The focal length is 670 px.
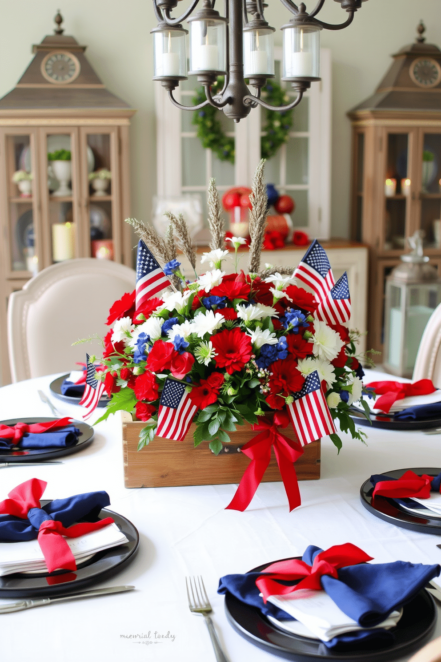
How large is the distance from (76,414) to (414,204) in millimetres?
3120

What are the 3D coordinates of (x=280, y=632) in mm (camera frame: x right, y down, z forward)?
(66, 331, 740)

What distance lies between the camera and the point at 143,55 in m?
3.90

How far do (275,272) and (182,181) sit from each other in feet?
9.28

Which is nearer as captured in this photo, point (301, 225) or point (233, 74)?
point (233, 74)

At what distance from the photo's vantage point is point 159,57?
139 centimetres

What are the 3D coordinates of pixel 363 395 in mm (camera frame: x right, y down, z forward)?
(355, 160, 1668)

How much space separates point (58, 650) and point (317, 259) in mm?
844

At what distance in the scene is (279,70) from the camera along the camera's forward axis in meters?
3.93

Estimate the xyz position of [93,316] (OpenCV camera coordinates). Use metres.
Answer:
(-0.41, -0.05, 2.18)

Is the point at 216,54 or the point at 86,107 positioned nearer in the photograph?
the point at 216,54

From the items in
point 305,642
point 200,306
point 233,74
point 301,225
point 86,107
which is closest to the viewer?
point 305,642

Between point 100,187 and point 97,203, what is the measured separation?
90 millimetres

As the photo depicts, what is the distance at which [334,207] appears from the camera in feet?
14.3

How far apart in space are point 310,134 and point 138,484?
328 centimetres

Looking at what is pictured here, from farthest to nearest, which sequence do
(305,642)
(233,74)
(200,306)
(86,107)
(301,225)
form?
(301,225) → (86,107) → (233,74) → (200,306) → (305,642)

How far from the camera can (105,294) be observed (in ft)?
7.19

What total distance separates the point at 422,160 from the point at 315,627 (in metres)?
3.79

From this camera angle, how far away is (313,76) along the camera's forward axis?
1.33m

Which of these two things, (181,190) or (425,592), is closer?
(425,592)

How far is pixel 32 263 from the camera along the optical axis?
3.70 m

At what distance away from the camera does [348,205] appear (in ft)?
14.4

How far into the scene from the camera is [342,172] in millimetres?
4316
